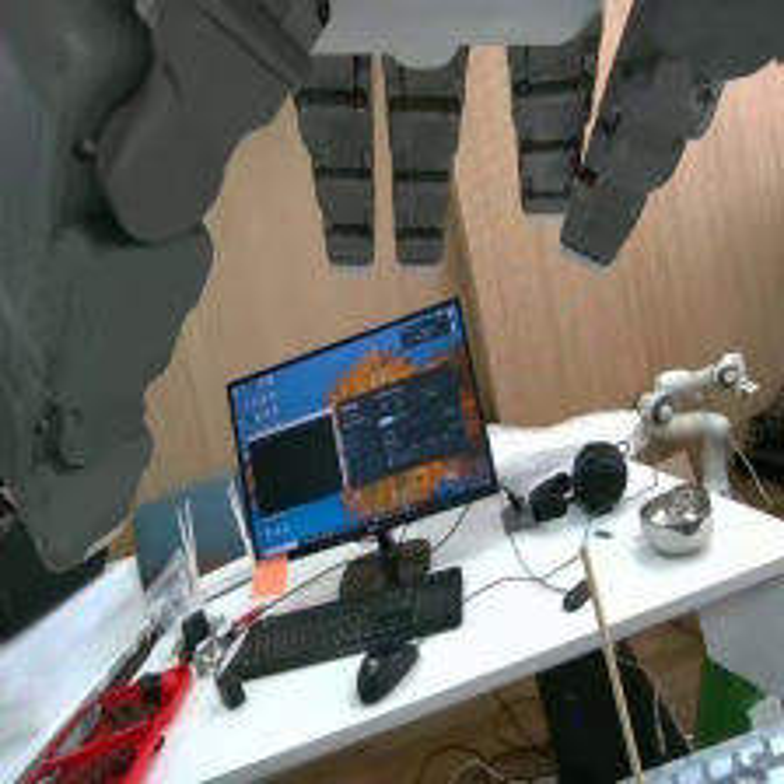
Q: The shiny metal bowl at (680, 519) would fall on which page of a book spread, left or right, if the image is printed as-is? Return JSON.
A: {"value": "right"}
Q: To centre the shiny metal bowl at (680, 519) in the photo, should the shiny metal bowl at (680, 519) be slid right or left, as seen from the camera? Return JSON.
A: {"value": "left"}
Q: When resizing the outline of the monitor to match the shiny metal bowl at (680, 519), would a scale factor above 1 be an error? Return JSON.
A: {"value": "yes"}
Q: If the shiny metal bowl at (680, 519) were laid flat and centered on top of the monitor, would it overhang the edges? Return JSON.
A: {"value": "no"}
